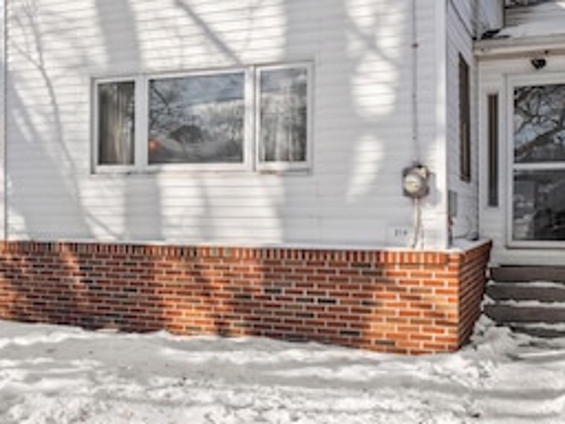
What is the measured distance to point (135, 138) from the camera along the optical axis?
7177 mm

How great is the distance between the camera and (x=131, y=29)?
23.1ft

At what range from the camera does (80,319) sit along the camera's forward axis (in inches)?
293

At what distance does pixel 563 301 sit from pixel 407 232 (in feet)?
7.32

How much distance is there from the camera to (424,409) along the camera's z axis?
4599 millimetres

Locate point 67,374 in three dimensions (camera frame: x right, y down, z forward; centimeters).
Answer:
(-169, 124, 545)

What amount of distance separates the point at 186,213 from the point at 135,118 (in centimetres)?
120

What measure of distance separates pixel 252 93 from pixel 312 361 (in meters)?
2.58

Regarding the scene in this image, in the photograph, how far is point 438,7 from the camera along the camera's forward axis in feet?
19.1

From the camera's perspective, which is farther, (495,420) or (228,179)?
(228,179)

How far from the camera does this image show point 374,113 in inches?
240

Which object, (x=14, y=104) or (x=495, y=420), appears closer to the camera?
(x=495, y=420)

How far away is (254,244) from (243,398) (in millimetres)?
2058

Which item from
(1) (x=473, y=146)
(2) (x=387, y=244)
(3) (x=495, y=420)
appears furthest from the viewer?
(1) (x=473, y=146)

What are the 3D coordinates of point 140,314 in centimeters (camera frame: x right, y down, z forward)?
(-148, 103, 715)

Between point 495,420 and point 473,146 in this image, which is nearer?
point 495,420

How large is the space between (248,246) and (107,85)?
96.0 inches

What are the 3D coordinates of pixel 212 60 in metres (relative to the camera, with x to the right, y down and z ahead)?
(-0.71, -1.55, 6.68)

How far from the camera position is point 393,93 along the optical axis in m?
6.02

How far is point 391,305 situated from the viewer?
6084mm

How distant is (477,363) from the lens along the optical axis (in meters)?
5.63

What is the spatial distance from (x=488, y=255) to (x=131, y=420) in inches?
188

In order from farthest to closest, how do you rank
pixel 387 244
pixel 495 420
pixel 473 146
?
pixel 473 146, pixel 387 244, pixel 495 420
